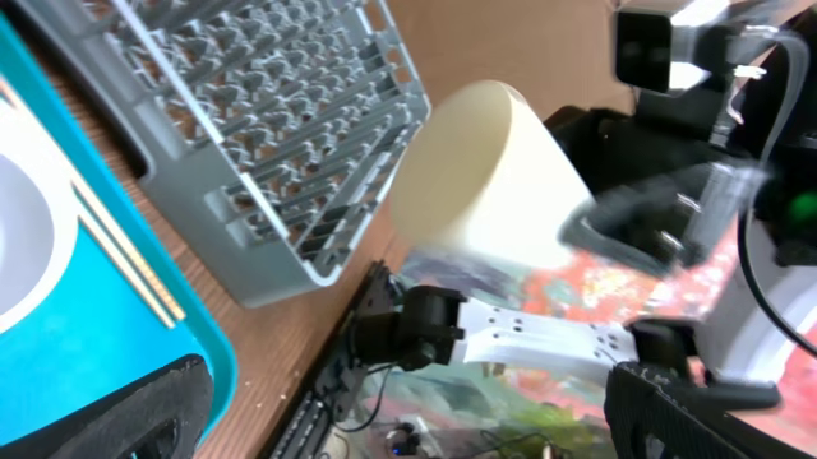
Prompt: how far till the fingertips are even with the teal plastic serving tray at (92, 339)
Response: 16.4 centimetres.

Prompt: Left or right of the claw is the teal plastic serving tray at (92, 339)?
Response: Left.

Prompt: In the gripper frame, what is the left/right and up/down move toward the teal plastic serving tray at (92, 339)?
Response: Left: 23.3 centimetres, then down: 13.3 centimetres.

